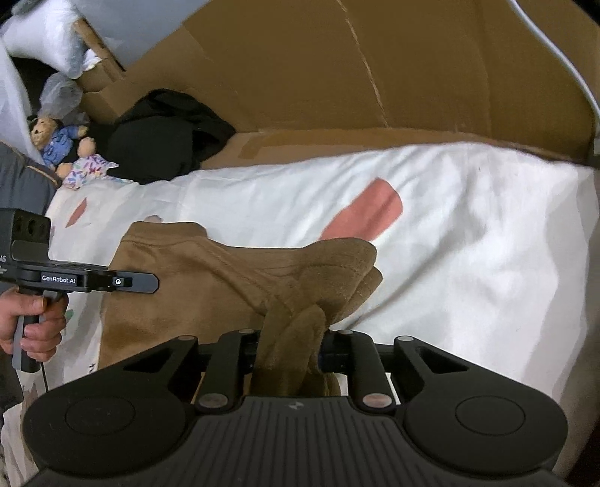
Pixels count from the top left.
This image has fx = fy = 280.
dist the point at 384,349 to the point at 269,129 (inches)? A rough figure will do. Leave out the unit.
15
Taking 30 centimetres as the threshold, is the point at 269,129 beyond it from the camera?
Yep
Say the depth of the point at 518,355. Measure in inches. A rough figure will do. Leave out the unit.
4
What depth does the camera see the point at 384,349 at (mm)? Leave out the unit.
93
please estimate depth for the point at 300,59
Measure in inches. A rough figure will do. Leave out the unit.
10
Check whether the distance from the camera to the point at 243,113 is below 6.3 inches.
Nope
